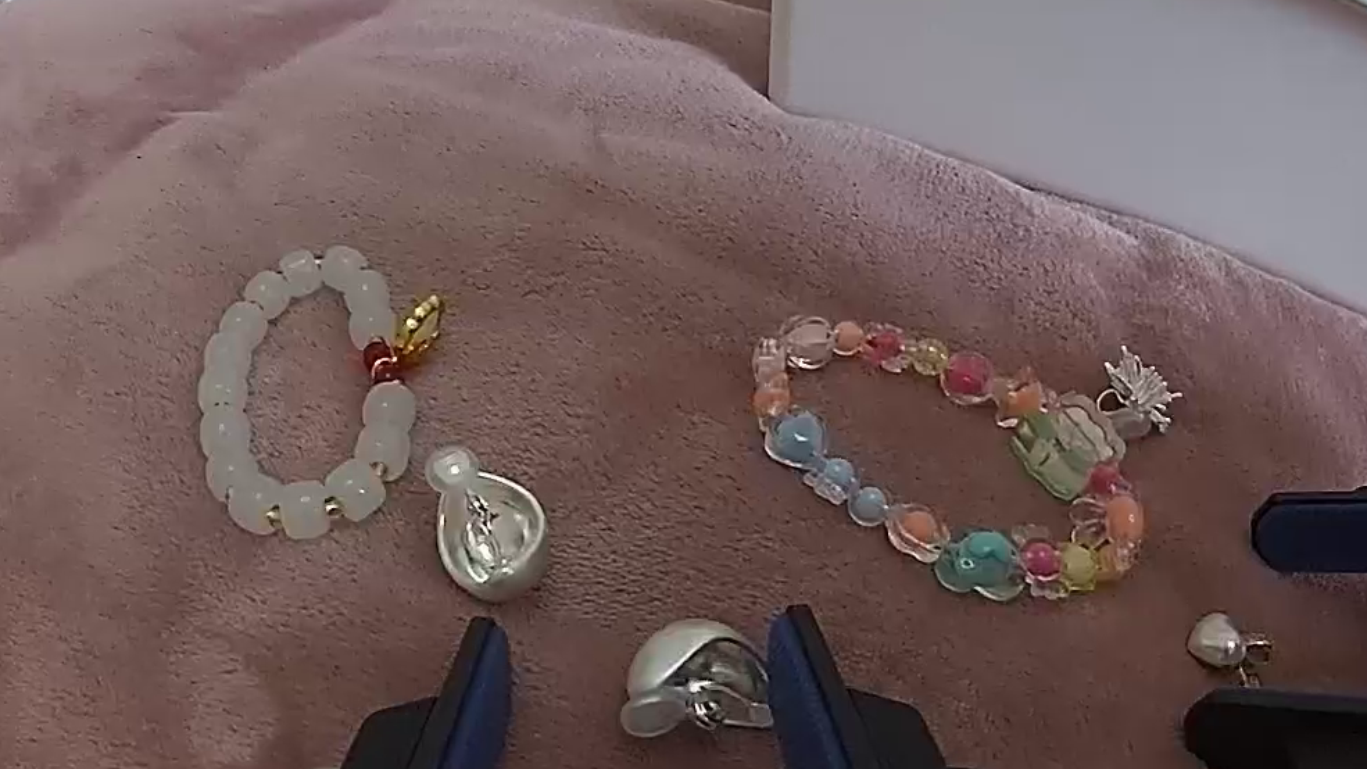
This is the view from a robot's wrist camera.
Which way does the white box near 1148,75 travel if it's shoved inward, toward the photo's middle, right or left?
A. left
B. right
A
If this image were a map with north pointing up, which of the silver shell earring or the silver pendant would lie further north?
A. the silver shell earring
B. the silver pendant
B
